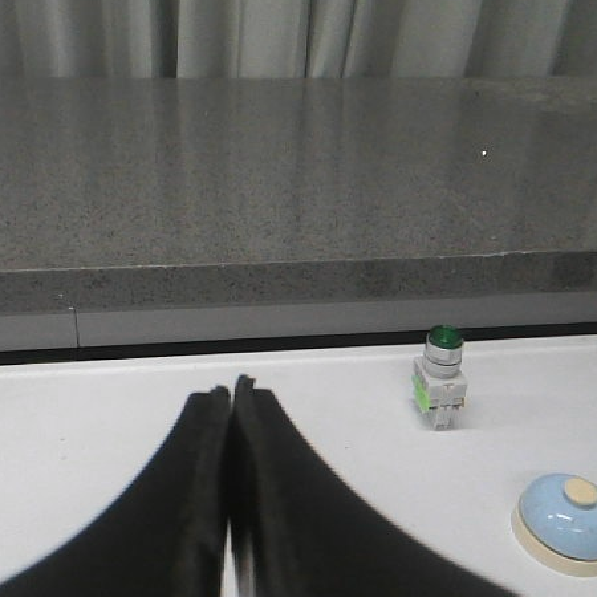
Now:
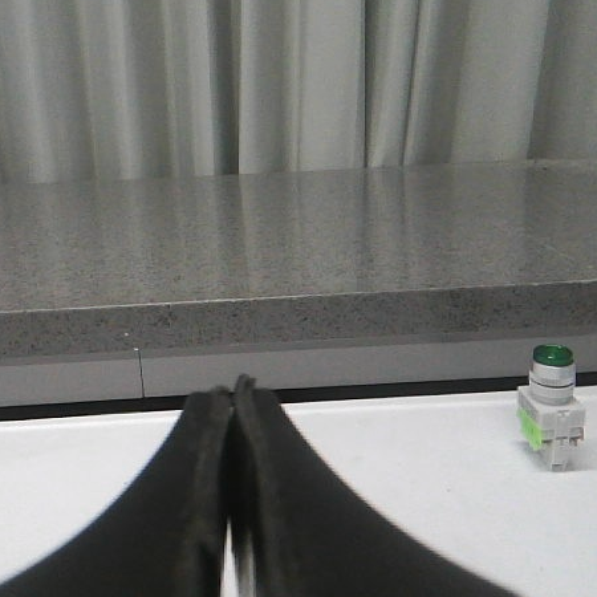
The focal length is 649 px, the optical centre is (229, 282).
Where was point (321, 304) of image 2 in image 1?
[247, 271]
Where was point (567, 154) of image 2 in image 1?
[502, 70]
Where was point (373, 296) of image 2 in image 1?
[295, 265]
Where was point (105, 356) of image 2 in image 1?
[40, 313]
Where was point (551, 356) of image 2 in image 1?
[443, 339]
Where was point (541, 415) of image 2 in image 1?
[430, 388]
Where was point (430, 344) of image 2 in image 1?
[345, 304]
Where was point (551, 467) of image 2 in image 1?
[435, 427]
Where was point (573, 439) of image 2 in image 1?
[455, 406]
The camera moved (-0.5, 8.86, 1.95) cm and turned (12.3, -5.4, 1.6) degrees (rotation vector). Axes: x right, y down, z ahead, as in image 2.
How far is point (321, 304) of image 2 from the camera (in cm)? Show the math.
In image 1: (247, 271)
Lens distortion: small
With the camera's turn undone = (247, 271) rotated by (-12.3, 5.4, -1.6) degrees = (311, 411)
Parallax in y = 411 - 304 = 107 px
Pixels from centre = 411 - 282 = 129 px
Depth = (focal length * move down - pixels from centre * move ahead) / parallax = (649 * 8.86 - 129 * 1.95) / 107 = (5750.14 - 251.55) / 107 = 5498.59 / 107 = 51.4 cm
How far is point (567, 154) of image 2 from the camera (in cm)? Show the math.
In image 1: (502, 70)
Lens distortion: small
With the camera's turn undone = (502, 70) rotated by (-12.3, 5.4, -1.6) degrees = (558, 202)
Parallax in y = 202 - 154 = 48 px
Pixels from centre = 202 - 282 = -80 px
Depth = (focal length * move down - pixels from centre * move ahead) / parallax = (649 * 8.86 - (-80) * 1.95) / 48 = (5750.14 - (-156)) / 48 = 5906.14 / 48 = 123.0 cm
